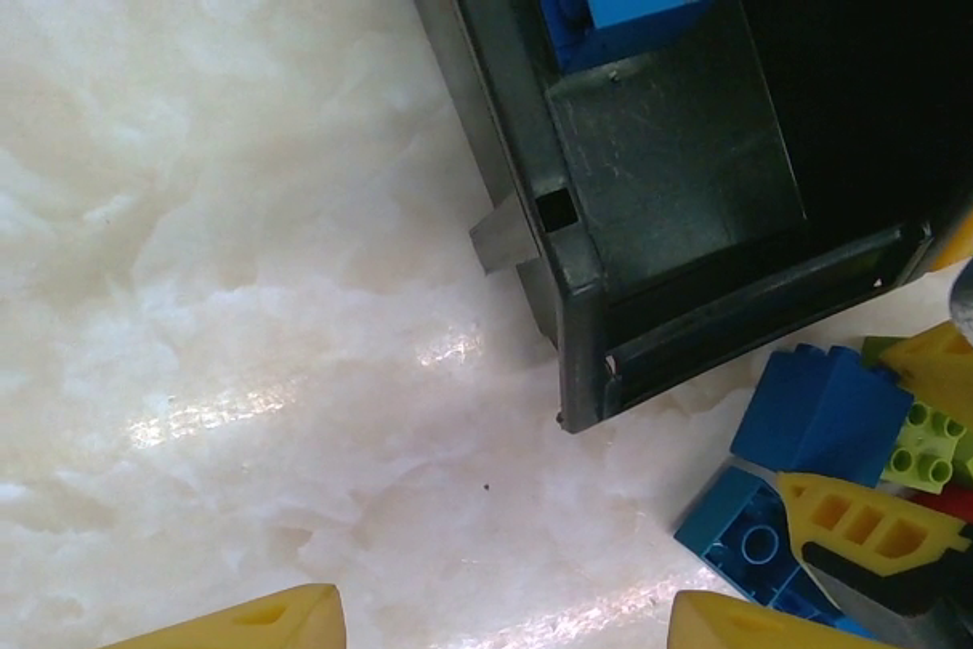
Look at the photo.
Q1. If a crop mistakenly cut the blue brick at <824, 415> out of the photo, which half was kept, right or left?
[A] right
[B] left
A1. B

Q2. If the robot's rightward approach in the camera view was meant to end in line with the lime green brick at <920, 463>, which error did it make, stopped short or overshot?
[A] overshot
[B] stopped short
A2. B

